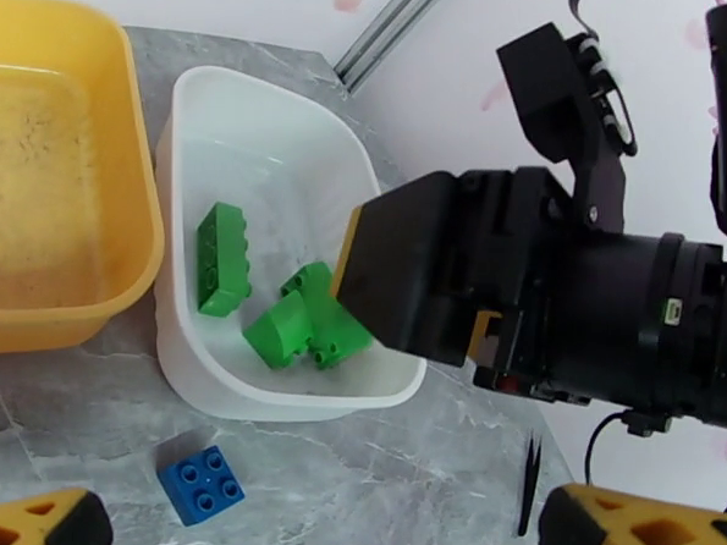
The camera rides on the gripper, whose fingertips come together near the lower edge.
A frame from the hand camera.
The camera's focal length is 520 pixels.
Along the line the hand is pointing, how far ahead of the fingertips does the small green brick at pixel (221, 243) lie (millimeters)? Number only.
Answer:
218
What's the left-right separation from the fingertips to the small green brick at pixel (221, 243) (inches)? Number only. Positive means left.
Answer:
2.5
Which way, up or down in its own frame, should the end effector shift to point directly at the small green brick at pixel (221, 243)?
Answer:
down
